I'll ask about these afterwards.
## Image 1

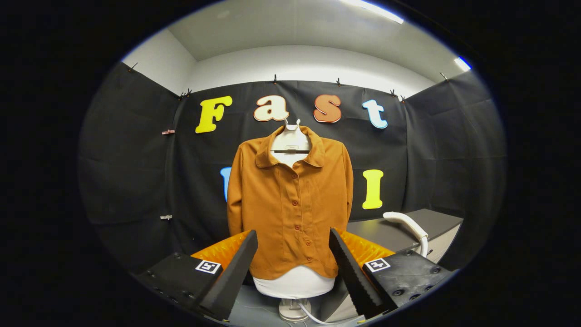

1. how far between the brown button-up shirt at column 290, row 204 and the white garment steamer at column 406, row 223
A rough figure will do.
~18 inches
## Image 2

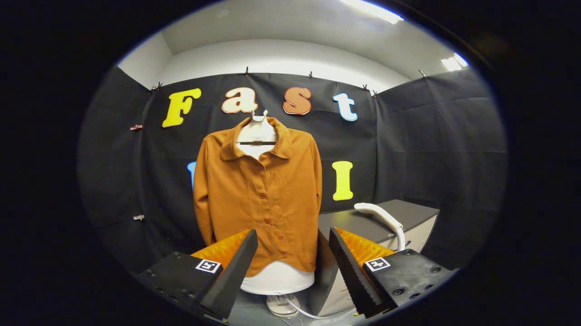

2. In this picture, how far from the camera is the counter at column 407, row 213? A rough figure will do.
~19 inches
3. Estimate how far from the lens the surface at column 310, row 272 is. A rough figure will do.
~17 inches
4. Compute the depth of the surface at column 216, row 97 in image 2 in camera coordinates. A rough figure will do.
~31 inches
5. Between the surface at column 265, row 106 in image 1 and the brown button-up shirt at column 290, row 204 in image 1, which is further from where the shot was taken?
the surface at column 265, row 106 in image 1
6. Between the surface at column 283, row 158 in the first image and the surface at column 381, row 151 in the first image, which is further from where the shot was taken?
the surface at column 381, row 151 in the first image
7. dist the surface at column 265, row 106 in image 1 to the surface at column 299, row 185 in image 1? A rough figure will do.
~30 inches
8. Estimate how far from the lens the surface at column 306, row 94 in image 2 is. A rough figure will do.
~38 inches
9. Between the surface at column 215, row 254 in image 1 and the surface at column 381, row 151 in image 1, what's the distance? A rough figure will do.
~45 inches
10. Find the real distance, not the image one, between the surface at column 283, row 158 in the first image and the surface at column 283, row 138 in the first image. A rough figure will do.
~3 inches
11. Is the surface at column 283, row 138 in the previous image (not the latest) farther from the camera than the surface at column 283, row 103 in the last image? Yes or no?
no
